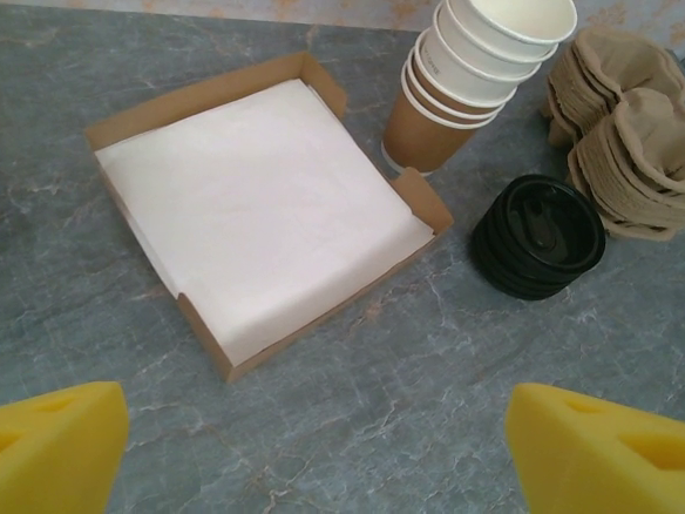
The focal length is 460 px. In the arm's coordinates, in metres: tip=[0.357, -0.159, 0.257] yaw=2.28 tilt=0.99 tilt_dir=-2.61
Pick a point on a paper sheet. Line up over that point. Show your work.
Paper sheet: at (257, 208)
Going straight down, the gripper lands at: (225, 464)
Error right in the picture ≈ 0.008 m
Error up in the picture ≈ 0.179 m
Picture right, in the arm's axes = (cos(yaw), sin(yaw)) = (cos(2.28), sin(2.28)) = (-0.651, 0.759)
Picture up, in the arm's axes = (-sin(yaw), cos(yaw)) = (-0.759, -0.651)
Move = error right × picture right + error up × picture up = 0.008 × (-0.651, 0.759) + 0.179 × (-0.759, -0.651) = (-0.141, -0.110) m
Goal = tip + move = (0.357, -0.159) + (-0.141, -0.110) = (0.216, -0.269) m
Distance to move = √((-0.141)² + (-0.110)²) = 0.179 m
Lined up to begin with (within 0.02 m)? 0.179 ≥ 0.02, so no
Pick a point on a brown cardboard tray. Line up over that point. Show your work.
Brown cardboard tray: at (210, 97)
Going straight down, the gripper lands at: (225, 464)
Error right in the picture ≈ -0.040 m
Error up in the picture ≈ 0.279 m
Picture right, in the arm's axes = (cos(yaw), sin(yaw)) = (cos(2.28), sin(2.28)) = (-0.651, 0.759)
Picture up, in the arm's axes = (-sin(yaw), cos(yaw)) = (-0.759, -0.651)
Move = error right × picture right + error up × picture up = -0.040 × (-0.651, 0.759) + 0.279 × (-0.759, -0.651) = (-0.186, -0.212) m
Goal = tip + move = (0.357, -0.159) + (-0.186, -0.212) = (0.171, -0.371) m
Distance to move = √((-0.186)² + (-0.212)²) = 0.282 m
Lined up to begin with (within 0.02 m)? 0.282 ≥ 0.02, so no
